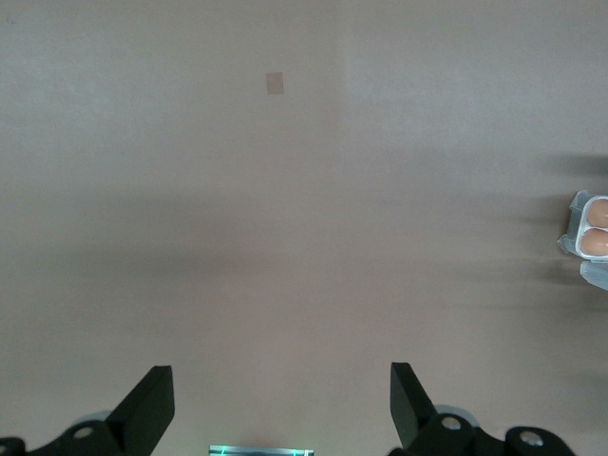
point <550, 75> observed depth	538 millimetres
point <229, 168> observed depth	563 millimetres
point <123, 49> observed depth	522 millimetres
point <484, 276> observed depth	610 millimetres
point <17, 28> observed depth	515 millimetres
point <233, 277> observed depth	604 millimetres
